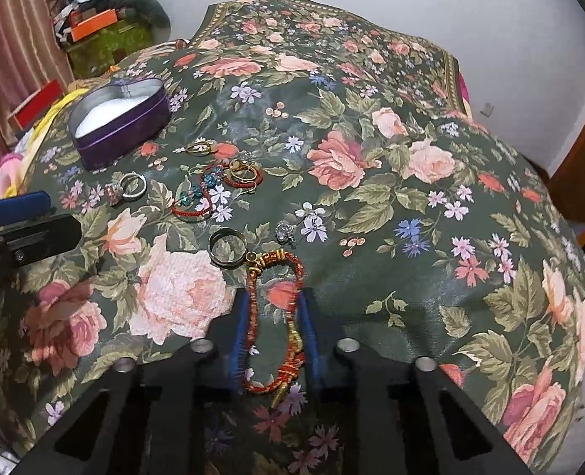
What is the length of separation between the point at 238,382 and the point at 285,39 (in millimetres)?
694

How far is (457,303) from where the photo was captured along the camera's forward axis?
0.283 feet

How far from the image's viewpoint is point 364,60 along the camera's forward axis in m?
0.487

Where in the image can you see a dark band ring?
(228, 246)

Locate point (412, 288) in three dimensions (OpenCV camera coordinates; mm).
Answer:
(52, 22, 101)

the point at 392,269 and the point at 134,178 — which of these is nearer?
the point at 392,269

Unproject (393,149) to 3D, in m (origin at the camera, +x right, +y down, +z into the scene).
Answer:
(0.081, -0.068, 0.183)

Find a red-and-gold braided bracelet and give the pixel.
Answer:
(278, 292)

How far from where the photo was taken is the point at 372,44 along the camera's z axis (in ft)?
1.631

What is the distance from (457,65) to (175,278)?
0.898 meters

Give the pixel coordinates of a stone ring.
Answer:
(129,190)

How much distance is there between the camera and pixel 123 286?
0.114 m

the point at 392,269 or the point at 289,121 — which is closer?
the point at 392,269

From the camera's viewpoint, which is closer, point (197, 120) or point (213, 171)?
point (213, 171)

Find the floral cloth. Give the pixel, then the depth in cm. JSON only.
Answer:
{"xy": [382, 192], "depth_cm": 15.4}

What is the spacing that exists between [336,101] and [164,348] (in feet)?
0.739

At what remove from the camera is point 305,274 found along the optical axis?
5.11 inches

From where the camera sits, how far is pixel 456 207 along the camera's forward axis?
0.402 feet

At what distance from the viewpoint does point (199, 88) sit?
0.206m

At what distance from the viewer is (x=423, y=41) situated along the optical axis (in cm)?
54.7

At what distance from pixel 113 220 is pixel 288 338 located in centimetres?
13.1
